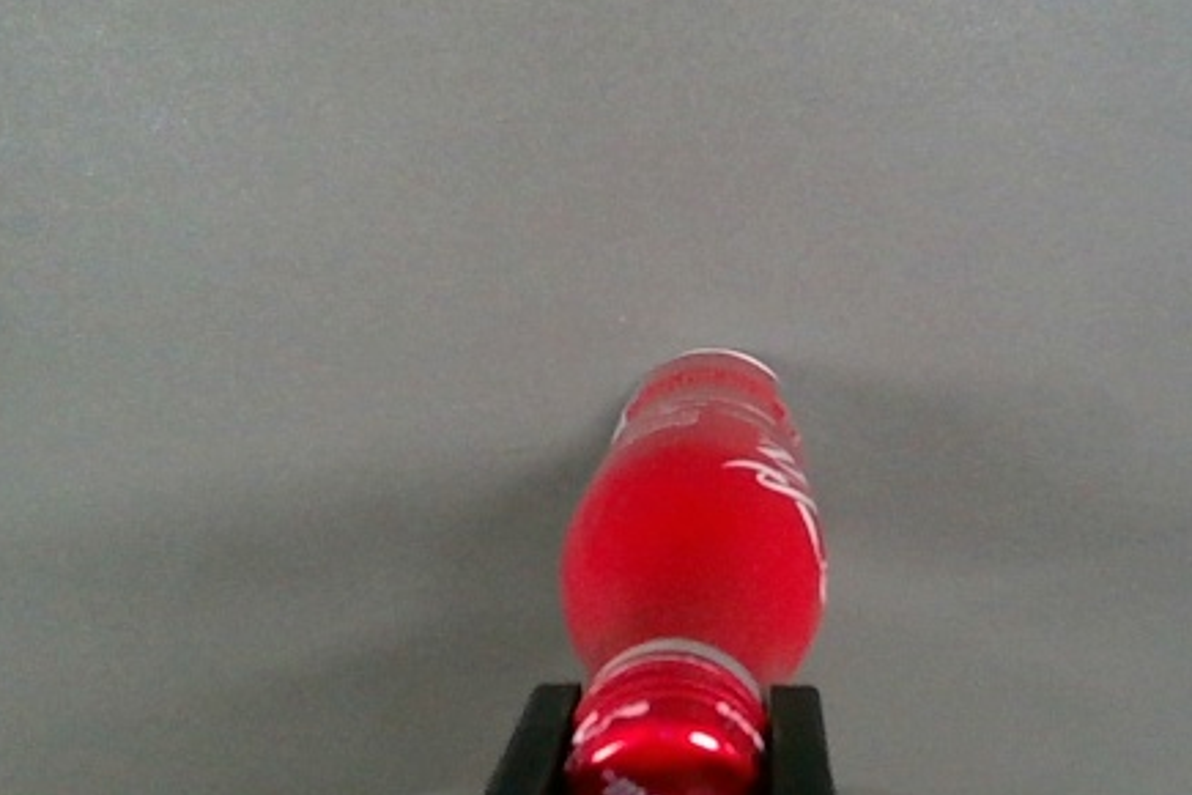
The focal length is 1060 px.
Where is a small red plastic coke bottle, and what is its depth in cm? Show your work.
Pixel: (694, 552)
Opposite edges: (571, 627), (815, 627)
Apparent span = 815 - 571 = 244 px
Real span ≈ 4.0 cm
Depth = focal length · real span / apparent span = 1060 · 4.0 / 244 = 17.4 cm
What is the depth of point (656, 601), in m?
0.158
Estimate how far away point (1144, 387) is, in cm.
30.0
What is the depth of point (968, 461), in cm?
30.3
